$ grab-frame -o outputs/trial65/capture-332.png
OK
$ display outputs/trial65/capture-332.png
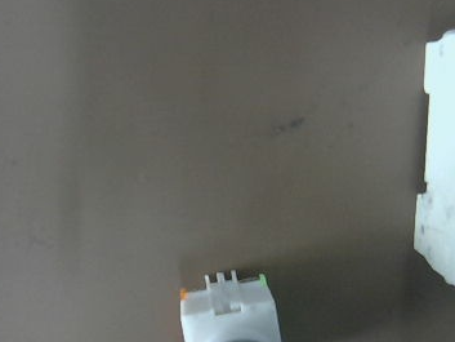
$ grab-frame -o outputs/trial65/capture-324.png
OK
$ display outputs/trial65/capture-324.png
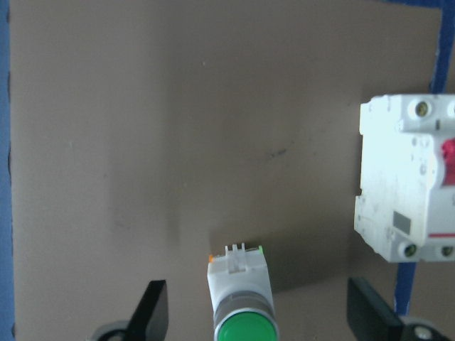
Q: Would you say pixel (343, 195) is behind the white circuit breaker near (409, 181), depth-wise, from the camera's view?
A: yes
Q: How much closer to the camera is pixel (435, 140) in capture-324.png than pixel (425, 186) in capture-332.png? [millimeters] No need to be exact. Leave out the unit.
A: 95
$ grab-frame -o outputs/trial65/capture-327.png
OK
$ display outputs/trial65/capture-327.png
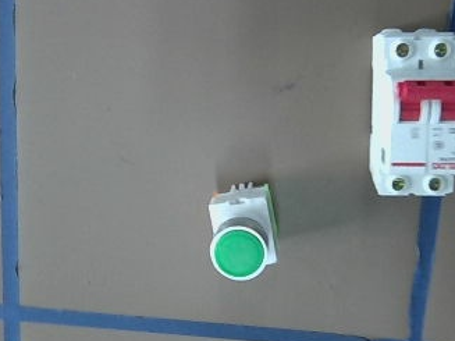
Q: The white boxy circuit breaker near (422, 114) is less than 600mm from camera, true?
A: yes
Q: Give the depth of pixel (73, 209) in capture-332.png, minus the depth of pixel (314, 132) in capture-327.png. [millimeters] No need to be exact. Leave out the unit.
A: -140
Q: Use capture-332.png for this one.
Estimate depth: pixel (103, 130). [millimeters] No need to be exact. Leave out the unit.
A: 205
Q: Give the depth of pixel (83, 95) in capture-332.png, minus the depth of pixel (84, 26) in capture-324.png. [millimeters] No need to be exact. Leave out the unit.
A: 28
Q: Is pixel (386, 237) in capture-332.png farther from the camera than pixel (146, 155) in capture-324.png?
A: yes
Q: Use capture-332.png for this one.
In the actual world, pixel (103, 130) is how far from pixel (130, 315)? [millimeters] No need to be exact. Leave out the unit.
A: 68
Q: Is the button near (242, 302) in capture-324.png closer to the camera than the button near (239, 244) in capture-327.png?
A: yes
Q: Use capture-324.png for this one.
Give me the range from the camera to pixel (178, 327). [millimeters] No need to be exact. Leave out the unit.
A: 201
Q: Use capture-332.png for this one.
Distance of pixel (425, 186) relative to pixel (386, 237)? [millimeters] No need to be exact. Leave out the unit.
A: 23
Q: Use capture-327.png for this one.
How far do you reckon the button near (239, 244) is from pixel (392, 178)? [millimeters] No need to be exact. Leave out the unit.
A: 80
